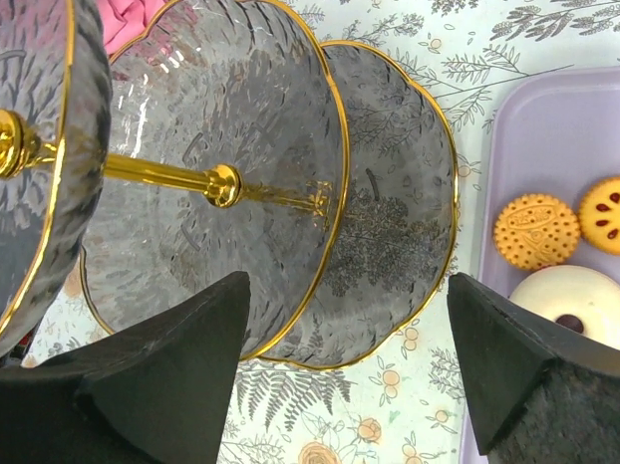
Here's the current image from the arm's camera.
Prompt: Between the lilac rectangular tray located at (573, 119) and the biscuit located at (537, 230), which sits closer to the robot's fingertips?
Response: biscuit

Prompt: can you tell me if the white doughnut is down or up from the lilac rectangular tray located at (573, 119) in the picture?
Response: down

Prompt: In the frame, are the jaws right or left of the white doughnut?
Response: left

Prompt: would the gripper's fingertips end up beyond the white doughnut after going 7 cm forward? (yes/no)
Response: yes

